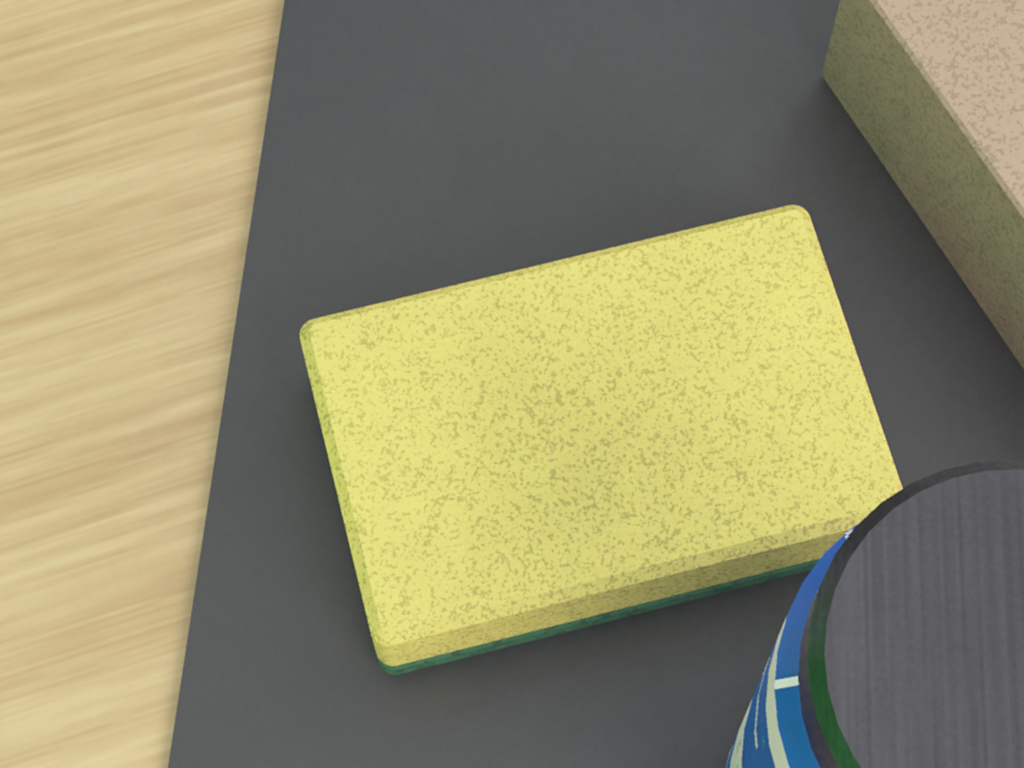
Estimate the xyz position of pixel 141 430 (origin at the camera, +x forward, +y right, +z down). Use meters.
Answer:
(0.431, -0.073, 0.009)

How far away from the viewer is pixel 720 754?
404mm

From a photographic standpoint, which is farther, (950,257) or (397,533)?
(950,257)

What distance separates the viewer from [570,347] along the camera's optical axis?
0.407 m

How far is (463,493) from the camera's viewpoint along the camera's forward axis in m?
0.397

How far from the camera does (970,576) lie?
28.9 centimetres

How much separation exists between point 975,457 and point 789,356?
1.87 inches

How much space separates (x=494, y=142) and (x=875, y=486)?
0.368 feet

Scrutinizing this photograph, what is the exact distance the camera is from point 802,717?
295 mm

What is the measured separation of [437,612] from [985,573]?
0.127 m

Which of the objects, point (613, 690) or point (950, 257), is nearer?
point (613, 690)

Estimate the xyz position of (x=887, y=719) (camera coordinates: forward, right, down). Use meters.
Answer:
(0.282, 0.049, 0.043)

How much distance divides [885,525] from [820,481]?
10.6 centimetres

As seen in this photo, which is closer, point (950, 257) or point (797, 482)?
point (797, 482)

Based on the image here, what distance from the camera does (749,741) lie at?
33.8 cm

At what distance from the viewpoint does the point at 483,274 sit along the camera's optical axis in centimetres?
44.0

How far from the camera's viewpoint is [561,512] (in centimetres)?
39.5

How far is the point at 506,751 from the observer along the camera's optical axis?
405mm

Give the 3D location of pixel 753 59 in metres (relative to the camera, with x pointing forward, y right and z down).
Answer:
(0.457, 0.051, -0.068)

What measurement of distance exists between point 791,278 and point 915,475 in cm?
4.7

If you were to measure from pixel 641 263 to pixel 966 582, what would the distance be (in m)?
0.139
